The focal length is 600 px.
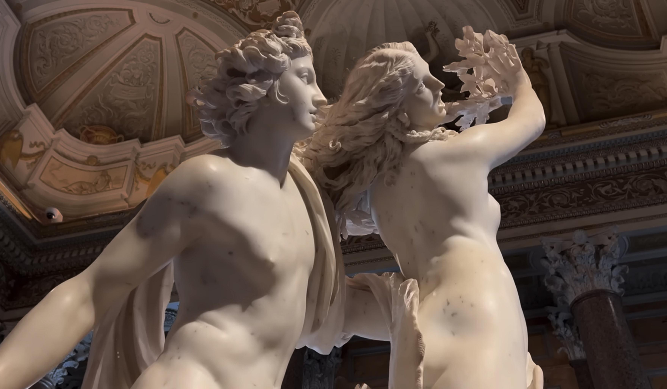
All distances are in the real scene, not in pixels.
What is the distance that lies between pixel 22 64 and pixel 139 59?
1585mm

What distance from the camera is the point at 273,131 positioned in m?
1.51

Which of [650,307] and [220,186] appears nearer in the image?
[220,186]

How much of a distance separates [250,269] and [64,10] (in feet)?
27.0

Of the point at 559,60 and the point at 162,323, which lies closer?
the point at 162,323

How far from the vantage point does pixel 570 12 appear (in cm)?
778

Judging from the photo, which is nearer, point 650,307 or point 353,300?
point 353,300

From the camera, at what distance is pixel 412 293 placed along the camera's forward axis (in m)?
1.41

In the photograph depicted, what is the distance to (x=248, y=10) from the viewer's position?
8.46 metres

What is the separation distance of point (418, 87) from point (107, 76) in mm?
8335

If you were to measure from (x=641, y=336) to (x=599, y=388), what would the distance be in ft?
8.56

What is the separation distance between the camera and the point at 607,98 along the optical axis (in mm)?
7923

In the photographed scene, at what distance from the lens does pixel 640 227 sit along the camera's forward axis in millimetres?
6103

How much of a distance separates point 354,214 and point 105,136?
328 inches

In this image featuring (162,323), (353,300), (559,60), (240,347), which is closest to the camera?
(240,347)

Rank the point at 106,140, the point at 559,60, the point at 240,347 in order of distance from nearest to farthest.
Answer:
the point at 240,347 → the point at 559,60 → the point at 106,140

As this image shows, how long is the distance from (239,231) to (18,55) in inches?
331

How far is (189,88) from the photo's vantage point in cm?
897

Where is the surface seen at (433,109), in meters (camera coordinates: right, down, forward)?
(0.29, -0.25, 1.76)

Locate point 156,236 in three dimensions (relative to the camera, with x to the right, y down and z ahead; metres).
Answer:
(-0.38, 0.09, 1.30)

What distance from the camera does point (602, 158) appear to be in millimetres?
6582

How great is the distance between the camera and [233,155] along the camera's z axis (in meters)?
1.49

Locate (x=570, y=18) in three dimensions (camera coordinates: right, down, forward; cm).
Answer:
(309, -229, 779)
